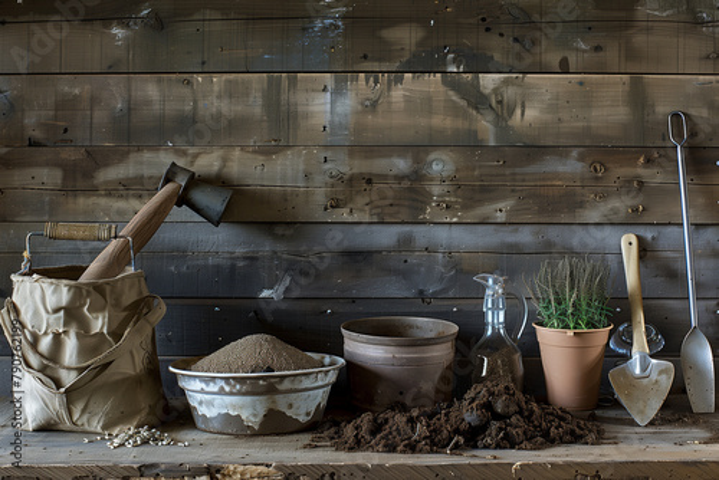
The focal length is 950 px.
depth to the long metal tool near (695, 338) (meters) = 1.64
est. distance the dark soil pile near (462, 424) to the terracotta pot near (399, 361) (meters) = 0.15
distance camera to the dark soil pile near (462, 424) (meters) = 1.43
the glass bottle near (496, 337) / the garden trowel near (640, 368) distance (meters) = 0.24
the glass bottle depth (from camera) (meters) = 1.60
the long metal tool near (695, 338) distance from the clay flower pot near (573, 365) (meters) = 0.24
